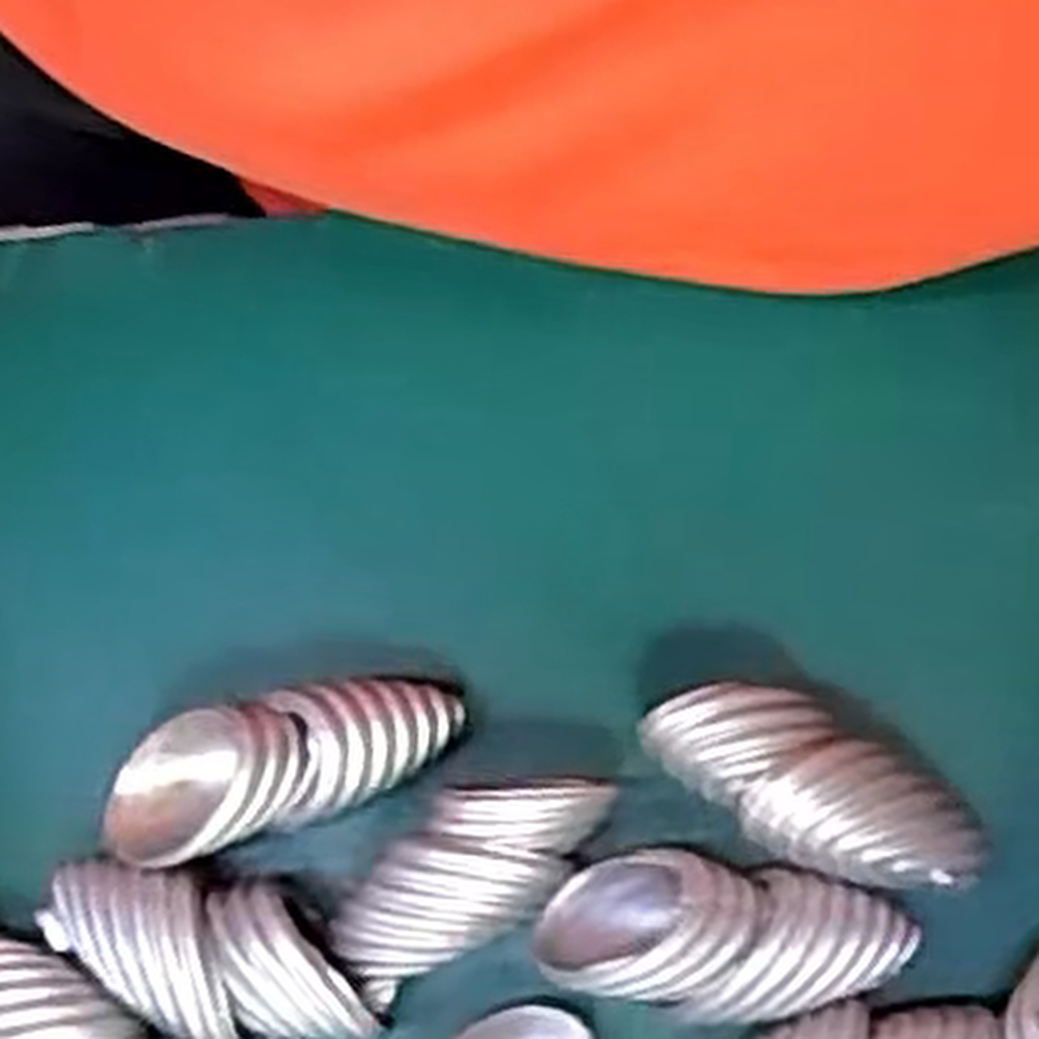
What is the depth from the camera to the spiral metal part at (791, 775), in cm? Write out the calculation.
Edge pixels: (669, 696), (971, 883)
Physical size across the line of sight ≈ 6.6 cm
Apparent size = √((971 - 669)² + (883 - 696)²) = 355 px
Focal length ≈ 1590 px
Distance from the camera = focal length · physical size / apparent size = 1590 · 6.6 / 355 = 29.6 cm
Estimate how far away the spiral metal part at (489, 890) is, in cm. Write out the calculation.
Edge pixels: (572, 779), (372, 984)
Physical size across the line of sight ≈ 5.4 cm
Apparent size = √((572 - 372)² + (984 - 779)²) = 286 px
Distance from the camera = focal length · physical size / apparent size = 1590 · 5.4 / 286 = 30.0 cm
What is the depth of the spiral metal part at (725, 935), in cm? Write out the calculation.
Edge pixels: (545, 908), (898, 975)
Physical size across the line of sight ≈ 6.6 cm
Apparent size = √((898 - 545)² + (975 - 908)²) = 359 px
Distance from the camera = focal length · physical size / apparent size = 1590 · 6.6 / 359 = 29.2 cm
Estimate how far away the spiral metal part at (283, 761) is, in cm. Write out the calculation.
Edge pixels: (101, 818), (462, 697)
Physical size across the line of sight ≈ 7.2 cm
Apparent size = √((462 - 101)² + (818 - 697)²) = 381 px
Distance from the camera = focal length · physical size / apparent size = 1590 · 7.2 / 381 = 30.0 cm
